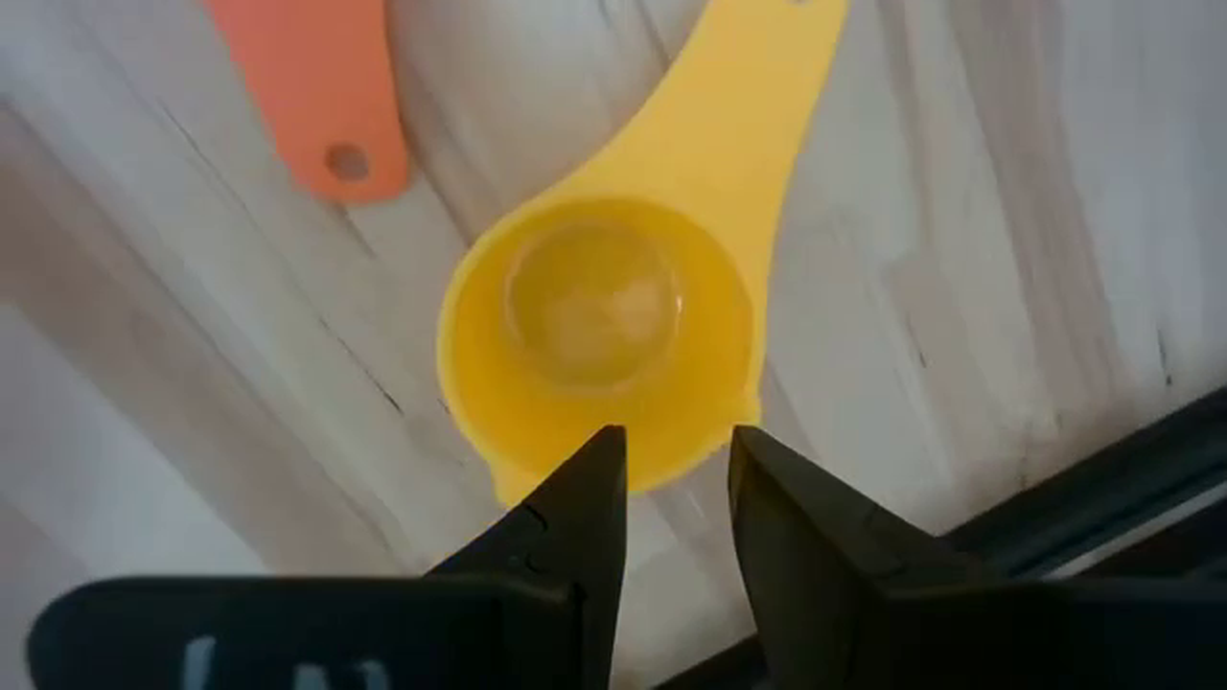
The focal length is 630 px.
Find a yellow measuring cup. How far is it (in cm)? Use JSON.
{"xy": [602, 322], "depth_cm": 18.2}
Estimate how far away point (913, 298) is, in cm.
20.3
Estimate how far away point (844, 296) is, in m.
0.20
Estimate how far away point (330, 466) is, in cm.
19.1
